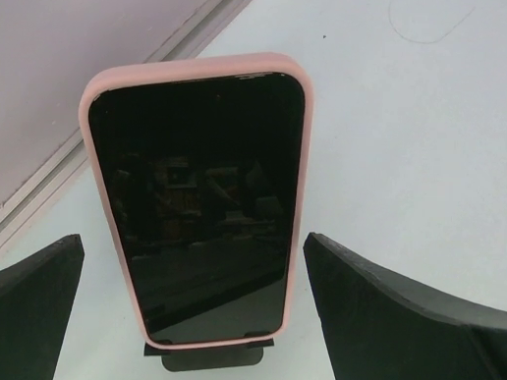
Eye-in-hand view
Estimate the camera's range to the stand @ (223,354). Approx. 26.1 centimetres.
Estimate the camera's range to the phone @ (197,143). Approx. 12.7 centimetres.
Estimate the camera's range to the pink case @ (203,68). Approx. 11.3 centimetres.
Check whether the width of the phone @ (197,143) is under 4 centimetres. No.
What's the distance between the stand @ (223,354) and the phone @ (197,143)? Approx. 18.6 centimetres.
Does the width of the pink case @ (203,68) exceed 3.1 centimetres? Yes.
